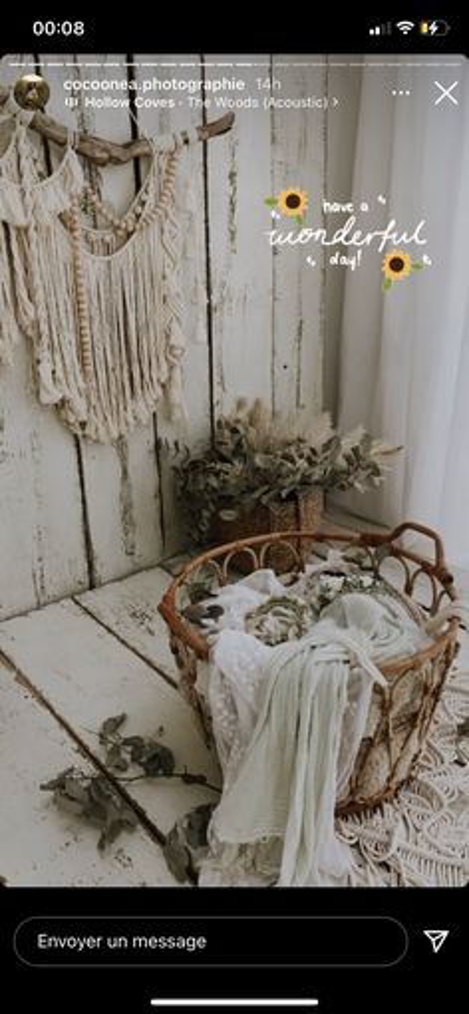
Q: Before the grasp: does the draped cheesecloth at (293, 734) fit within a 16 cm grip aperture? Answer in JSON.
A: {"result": false}
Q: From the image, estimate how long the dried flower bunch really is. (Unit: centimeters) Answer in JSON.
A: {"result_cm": 47}
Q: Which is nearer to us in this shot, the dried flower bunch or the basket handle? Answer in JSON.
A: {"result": "basket handle"}
